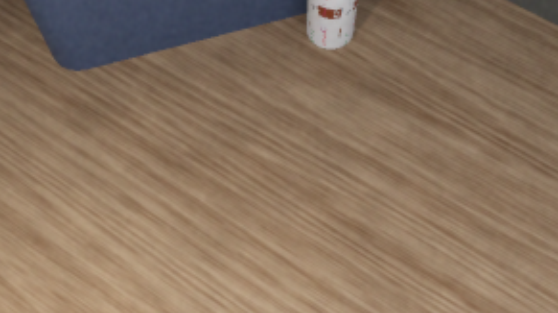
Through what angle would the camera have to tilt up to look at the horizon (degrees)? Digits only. 65
